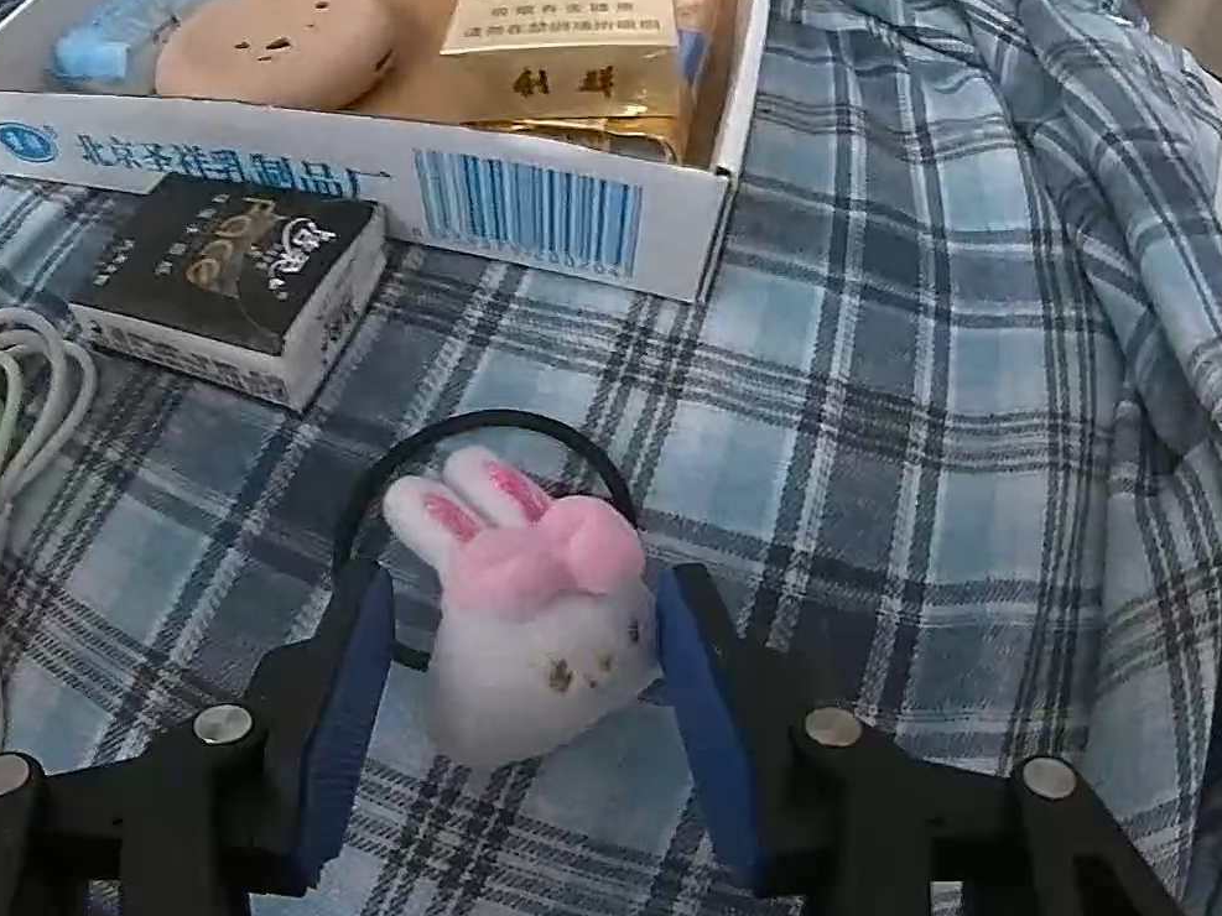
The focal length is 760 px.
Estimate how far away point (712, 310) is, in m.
0.17
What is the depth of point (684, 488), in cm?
14.6
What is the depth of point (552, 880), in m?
0.11
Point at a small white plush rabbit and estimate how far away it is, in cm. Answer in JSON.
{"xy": [550, 612], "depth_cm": 10.6}
